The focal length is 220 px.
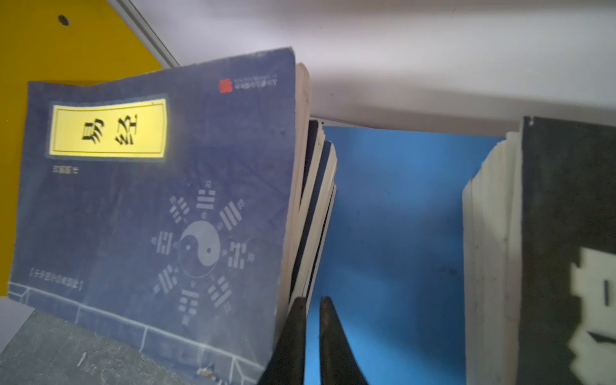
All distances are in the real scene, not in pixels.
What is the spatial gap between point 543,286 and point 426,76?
0.29 metres

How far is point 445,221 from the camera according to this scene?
0.15 metres

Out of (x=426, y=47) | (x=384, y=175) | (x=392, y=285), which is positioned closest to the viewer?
(x=392, y=285)

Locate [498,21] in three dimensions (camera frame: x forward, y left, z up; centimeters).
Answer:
(21.9, -19.1, 15.6)

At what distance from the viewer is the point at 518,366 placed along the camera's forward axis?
80 millimetres

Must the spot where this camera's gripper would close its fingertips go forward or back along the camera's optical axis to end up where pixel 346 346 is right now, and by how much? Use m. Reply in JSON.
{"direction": "back", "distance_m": 0.031}

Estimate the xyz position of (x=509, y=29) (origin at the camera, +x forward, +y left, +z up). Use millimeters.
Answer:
(221, -203, 151)

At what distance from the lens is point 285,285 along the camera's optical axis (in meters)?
0.09

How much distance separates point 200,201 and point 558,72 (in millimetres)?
369

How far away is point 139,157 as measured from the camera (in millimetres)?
122

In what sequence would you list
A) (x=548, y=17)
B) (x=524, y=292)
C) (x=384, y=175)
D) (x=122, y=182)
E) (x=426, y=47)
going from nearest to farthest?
(x=524, y=292), (x=122, y=182), (x=384, y=175), (x=548, y=17), (x=426, y=47)

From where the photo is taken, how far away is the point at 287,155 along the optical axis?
0.09 meters

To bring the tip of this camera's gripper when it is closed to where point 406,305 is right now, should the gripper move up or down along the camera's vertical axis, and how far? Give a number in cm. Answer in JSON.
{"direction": "down", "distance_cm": 2.2}

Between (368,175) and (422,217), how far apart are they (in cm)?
5.1

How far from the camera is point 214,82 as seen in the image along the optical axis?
0.364 ft

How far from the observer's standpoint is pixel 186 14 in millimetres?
378

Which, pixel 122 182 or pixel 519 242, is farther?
pixel 122 182

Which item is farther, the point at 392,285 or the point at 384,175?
the point at 384,175

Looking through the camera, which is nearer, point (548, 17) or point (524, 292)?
point (524, 292)

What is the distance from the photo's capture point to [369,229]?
6.48 inches

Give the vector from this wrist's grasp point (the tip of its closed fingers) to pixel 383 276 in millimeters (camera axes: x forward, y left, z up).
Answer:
(54, -51, -8)

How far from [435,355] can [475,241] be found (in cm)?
6.6

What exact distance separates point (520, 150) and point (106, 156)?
0.727 feet

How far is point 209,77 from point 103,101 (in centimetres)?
8.2

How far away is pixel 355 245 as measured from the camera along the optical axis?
16.2 centimetres

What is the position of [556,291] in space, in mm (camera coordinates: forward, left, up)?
(82, -94, -38)

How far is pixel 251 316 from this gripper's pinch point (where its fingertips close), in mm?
25
